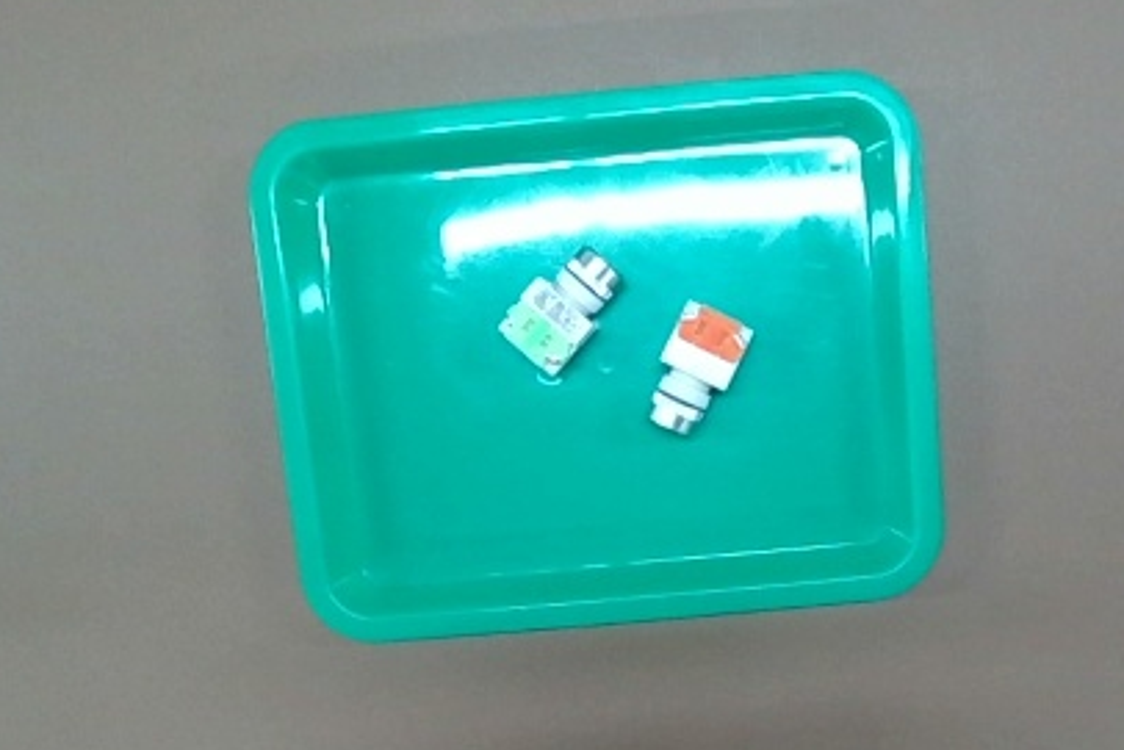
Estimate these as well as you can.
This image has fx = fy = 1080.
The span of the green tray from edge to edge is 33.1 centimetres.
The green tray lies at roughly 57.5 centimetres from the camera.
